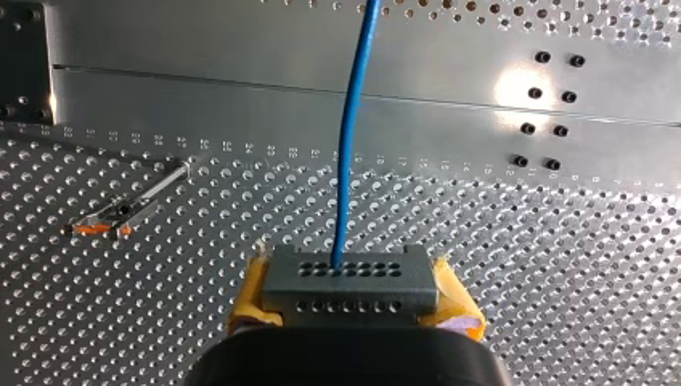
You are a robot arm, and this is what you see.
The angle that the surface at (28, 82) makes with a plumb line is 89 deg.
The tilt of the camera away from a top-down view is 16 deg.
